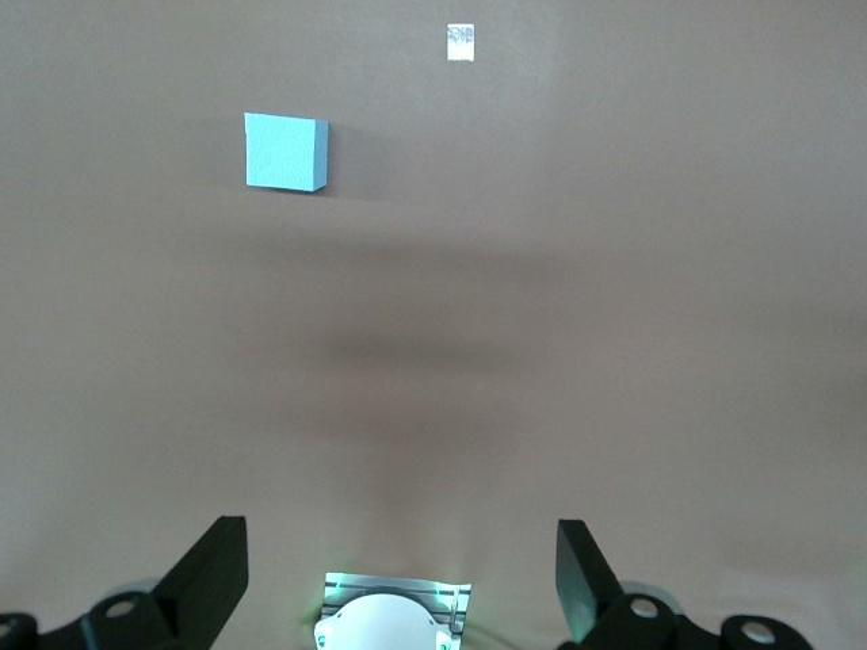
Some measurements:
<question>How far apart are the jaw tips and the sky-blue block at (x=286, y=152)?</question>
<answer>approx. 38.1 centimeters</answer>
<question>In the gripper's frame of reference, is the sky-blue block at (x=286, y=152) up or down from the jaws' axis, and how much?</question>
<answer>19.1 centimeters up</answer>
